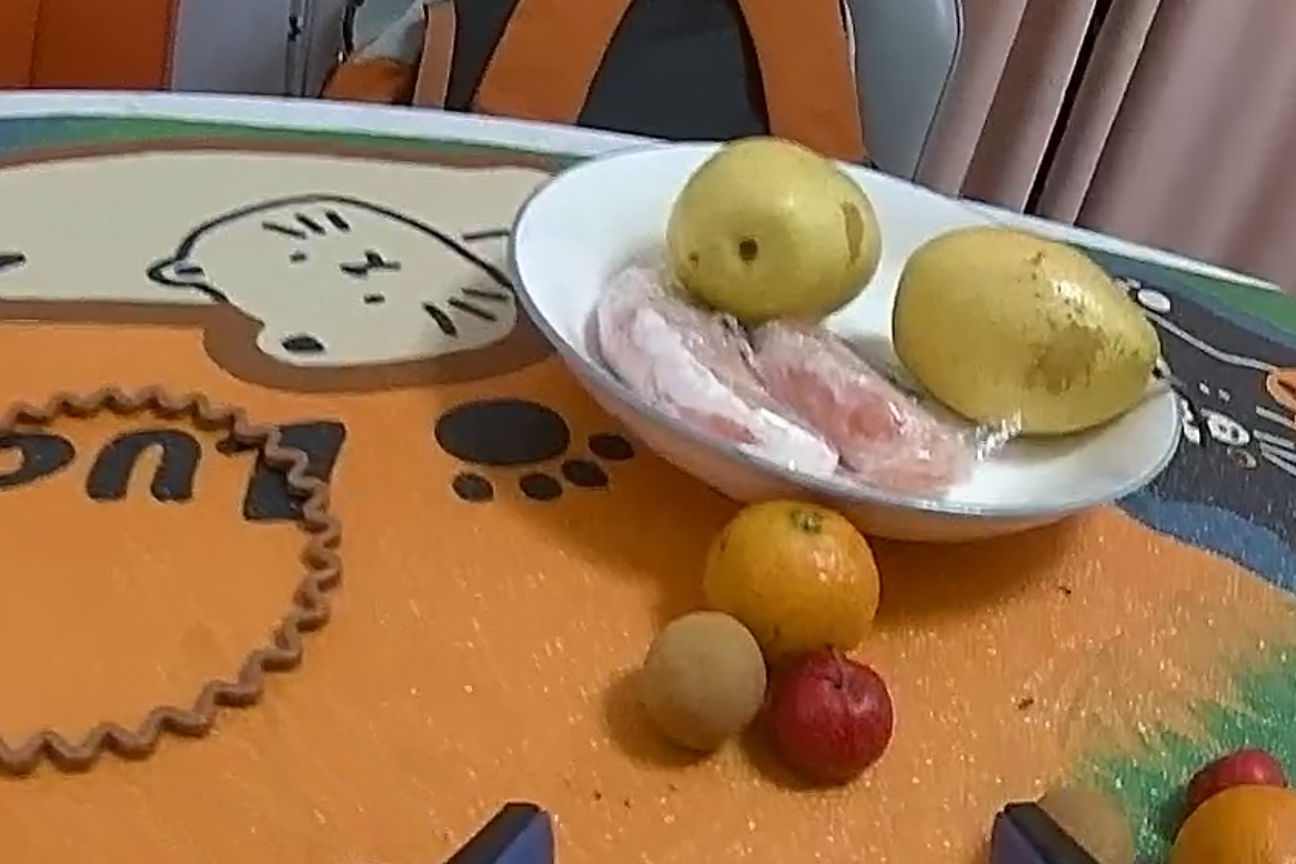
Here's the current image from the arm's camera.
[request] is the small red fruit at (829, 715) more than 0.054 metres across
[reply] Nope
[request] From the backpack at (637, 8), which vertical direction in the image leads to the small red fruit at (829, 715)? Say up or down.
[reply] Down
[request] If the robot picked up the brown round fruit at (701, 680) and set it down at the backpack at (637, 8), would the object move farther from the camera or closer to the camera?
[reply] Farther
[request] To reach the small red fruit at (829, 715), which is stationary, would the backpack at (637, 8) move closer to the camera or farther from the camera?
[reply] Closer
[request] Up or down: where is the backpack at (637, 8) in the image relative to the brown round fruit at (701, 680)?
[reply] Up
